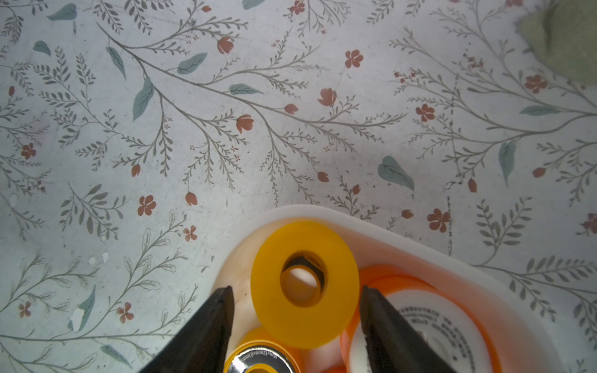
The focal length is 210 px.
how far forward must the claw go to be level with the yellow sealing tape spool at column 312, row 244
Estimated 1.1 in.

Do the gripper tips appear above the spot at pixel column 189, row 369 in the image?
Yes.

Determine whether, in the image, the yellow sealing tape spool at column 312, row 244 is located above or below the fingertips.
The yellow sealing tape spool at column 312, row 244 appears above the fingertips in the image.

